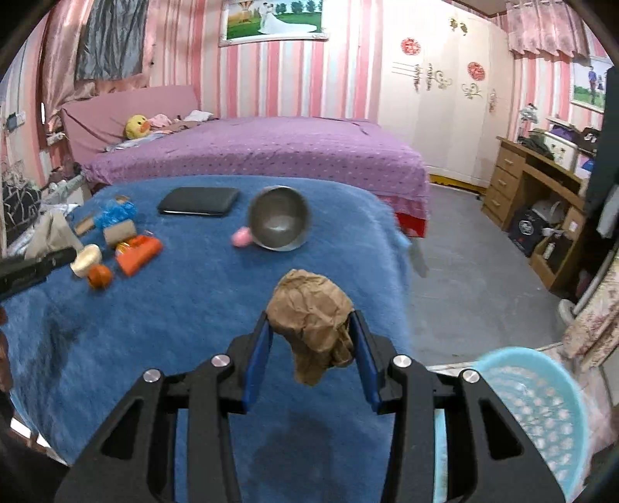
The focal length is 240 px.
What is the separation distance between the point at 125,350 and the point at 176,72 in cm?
328.3

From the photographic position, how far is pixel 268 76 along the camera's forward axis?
2.255 meters

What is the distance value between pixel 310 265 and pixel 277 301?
0.163m

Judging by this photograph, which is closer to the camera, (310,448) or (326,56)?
(310,448)

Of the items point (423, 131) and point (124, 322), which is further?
point (423, 131)

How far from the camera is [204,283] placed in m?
0.249

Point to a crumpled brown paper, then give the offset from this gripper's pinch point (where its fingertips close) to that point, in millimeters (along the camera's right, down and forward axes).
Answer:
(313,321), offset (1, -7, -30)

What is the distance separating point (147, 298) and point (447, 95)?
2672 millimetres

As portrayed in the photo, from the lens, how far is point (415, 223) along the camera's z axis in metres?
1.029

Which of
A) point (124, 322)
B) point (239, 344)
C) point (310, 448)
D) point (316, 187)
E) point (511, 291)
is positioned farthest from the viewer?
point (511, 291)

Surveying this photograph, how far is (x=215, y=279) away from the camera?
255 millimetres

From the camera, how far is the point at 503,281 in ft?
3.331

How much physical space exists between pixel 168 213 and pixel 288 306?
0.374 meters

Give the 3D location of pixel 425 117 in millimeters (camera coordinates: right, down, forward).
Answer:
(1138, -1347, 1865)

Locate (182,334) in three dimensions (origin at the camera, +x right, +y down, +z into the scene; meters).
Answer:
(-0.120, 0.076, 0.193)

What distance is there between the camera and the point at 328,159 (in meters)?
0.930

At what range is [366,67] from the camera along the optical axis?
2095 mm

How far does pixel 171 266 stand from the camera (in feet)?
0.882
